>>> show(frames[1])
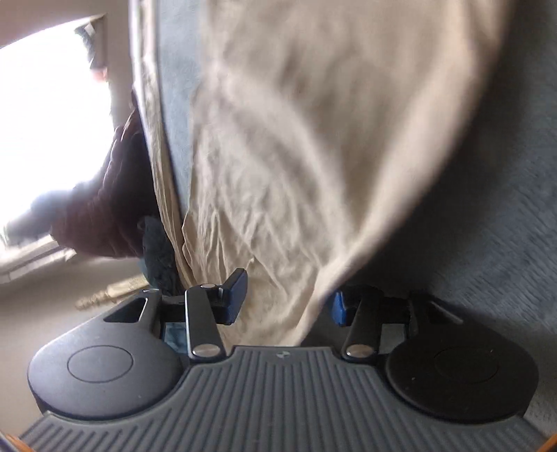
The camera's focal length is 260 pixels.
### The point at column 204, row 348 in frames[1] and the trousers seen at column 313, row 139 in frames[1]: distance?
9.7 centimetres.

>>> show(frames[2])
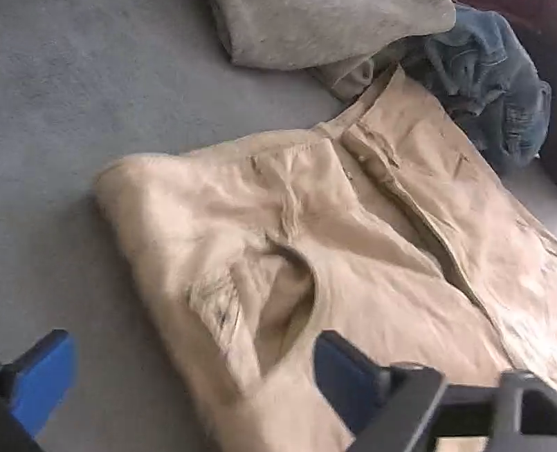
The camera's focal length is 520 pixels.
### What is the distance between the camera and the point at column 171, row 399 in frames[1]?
4.3 centimetres.

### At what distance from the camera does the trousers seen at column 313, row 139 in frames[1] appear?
11.4 centimetres.

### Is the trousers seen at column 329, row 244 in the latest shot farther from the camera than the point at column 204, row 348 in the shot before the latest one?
Yes.

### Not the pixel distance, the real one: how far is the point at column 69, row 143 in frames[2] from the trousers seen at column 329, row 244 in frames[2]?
14.2 centimetres.

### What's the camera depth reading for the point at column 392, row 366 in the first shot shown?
5.2 centimetres.

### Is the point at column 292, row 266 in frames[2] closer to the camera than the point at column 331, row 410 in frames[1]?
No.

